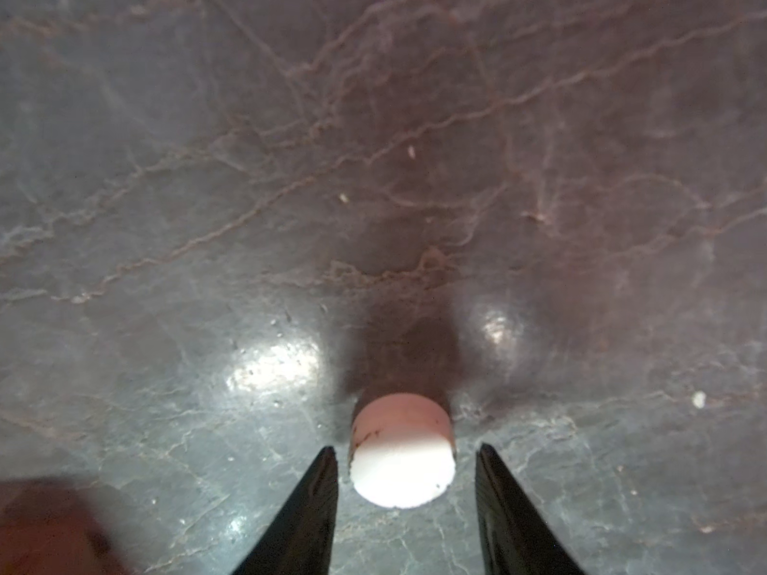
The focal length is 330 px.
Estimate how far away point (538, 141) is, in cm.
7.3
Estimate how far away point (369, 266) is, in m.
0.083
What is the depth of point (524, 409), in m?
0.101
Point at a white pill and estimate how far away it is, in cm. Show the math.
Location: (403, 448)
Edges: (402, 393), (402, 508)
Size in the image = 508 − 393 = 115 px
Real size ≈ 3.3 cm
Depth = focal length × real size ÷ size in the image = 330 × 3.3 ÷ 115 = 9.5 cm
